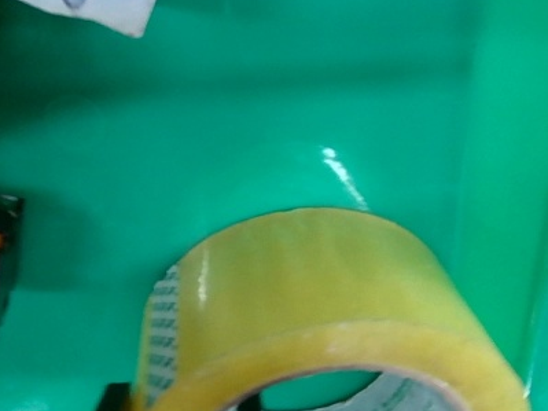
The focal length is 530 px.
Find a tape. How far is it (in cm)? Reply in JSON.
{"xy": [301, 293], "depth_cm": 12.9}
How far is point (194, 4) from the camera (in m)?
0.125
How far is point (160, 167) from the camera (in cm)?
14.7
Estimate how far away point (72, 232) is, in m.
0.156
